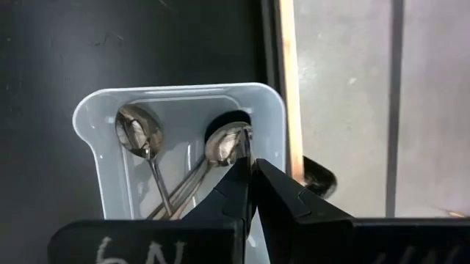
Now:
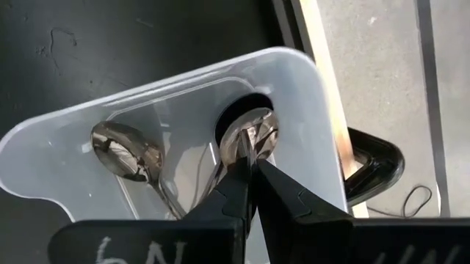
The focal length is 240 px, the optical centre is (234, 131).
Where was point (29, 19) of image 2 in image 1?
[96, 22]
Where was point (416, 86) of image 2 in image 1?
[380, 145]
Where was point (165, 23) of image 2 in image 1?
[189, 48]
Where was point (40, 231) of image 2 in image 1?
[50, 178]
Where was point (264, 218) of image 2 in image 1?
on the gripper
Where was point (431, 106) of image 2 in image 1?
[390, 166]
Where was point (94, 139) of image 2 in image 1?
[119, 115]
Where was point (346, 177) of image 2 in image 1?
hidden
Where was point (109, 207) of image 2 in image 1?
[109, 171]
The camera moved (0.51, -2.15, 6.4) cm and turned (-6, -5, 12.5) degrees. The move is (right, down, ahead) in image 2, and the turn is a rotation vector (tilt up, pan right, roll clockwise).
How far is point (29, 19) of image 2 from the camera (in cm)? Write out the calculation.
Same point in image 1: (96, 22)
Lens distortion: small
Without the rotation = (96, 22) rotated by (6, 5, -12.5) degrees = (94, 28)
Parallax in x = 94 - 29 = 65 px
Pixels from centre = 94 - 234 = -140 px
Depth = (focal length * move right - pixels from centre * move ahead) / parallax = (240 * 0.51 - (-140) * 6.4) / 65 = (122.4 - (-896)) / 65 = 1018.4 / 65 = 15.7 cm
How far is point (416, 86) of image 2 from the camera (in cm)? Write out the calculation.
Same point in image 1: (380, 145)
Lens distortion: small
Without the rotation = (380, 145) rotated by (6, 5, -12.5) degrees = (408, 84)
Parallax in x = 408 - 416 = -8 px, too small to triangulate
Depth: about 118.0 cm
